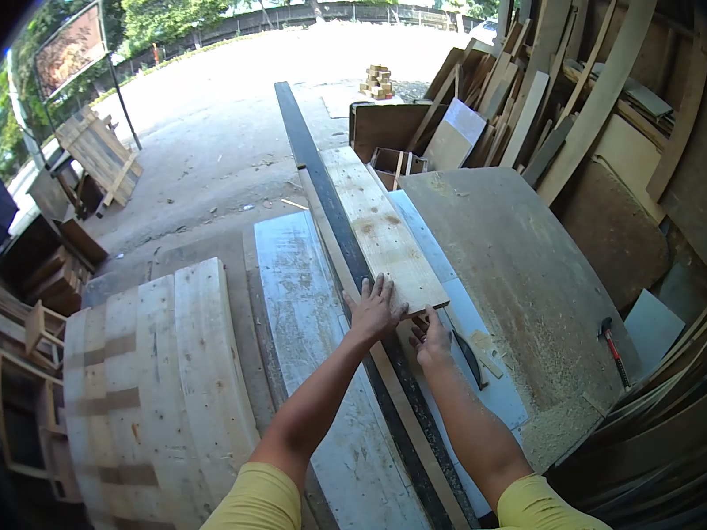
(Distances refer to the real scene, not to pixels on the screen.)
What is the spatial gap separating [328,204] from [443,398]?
23.92 inches

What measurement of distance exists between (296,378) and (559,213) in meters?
1.416

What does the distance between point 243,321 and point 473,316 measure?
558 mm

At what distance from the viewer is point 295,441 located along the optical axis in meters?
0.303

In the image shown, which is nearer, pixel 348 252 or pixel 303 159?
pixel 348 252

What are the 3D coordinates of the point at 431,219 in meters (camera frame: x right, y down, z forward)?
(0.236, -0.140, 0.805)

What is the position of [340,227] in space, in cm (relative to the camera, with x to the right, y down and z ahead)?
(-3.5, -10.2, 75.1)

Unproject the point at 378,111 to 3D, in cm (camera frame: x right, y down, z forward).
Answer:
(15.5, -101.7, 161.4)

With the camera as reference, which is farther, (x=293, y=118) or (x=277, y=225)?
(x=293, y=118)

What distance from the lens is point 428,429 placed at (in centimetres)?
46.9

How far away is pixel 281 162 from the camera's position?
2.234 metres

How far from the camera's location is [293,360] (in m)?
0.565

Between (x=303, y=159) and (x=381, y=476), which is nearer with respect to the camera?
(x=381, y=476)

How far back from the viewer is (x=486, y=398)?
1.704 ft

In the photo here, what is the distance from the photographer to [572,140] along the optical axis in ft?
3.199

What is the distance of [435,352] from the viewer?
1.473ft

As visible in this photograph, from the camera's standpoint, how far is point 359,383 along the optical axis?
21.47 inches

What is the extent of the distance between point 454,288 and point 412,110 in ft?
4.970

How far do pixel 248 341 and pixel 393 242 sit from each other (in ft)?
1.390

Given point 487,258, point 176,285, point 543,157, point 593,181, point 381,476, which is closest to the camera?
point 381,476

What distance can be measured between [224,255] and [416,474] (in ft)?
2.331

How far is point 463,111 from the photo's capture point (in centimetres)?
142.7

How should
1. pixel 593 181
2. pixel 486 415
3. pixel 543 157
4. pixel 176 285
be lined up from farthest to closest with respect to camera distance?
1. pixel 543 157
2. pixel 593 181
3. pixel 176 285
4. pixel 486 415
